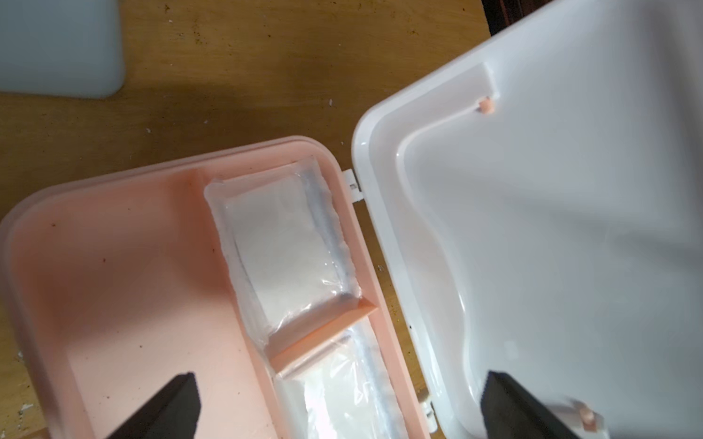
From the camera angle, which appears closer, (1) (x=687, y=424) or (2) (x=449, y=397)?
(1) (x=687, y=424)

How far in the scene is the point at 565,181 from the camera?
6.03 inches

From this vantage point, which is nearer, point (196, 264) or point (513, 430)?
point (513, 430)

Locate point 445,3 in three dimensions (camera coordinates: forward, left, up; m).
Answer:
(0.502, -0.147, 0.321)

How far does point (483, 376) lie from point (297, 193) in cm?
15.7

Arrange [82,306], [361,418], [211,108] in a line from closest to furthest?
[82,306] < [361,418] < [211,108]

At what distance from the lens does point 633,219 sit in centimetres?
14.1

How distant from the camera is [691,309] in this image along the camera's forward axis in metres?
0.14

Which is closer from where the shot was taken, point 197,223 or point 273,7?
point 197,223

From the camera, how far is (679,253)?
0.443 ft

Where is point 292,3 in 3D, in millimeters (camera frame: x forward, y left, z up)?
(346, 67, 227)

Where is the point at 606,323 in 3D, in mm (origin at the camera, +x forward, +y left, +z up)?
(157, -119, -46)

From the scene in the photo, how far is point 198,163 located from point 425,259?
0.14 meters

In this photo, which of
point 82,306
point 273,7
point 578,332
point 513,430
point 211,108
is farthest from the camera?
point 273,7

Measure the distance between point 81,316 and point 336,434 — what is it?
151mm

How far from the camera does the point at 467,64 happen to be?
0.513 ft

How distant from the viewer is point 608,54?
130mm

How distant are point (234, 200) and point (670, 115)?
191 millimetres

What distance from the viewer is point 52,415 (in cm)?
11.4

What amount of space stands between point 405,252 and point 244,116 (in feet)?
0.66

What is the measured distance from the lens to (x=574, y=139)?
0.481 feet

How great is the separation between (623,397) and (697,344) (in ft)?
0.13

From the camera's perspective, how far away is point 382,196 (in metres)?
0.20
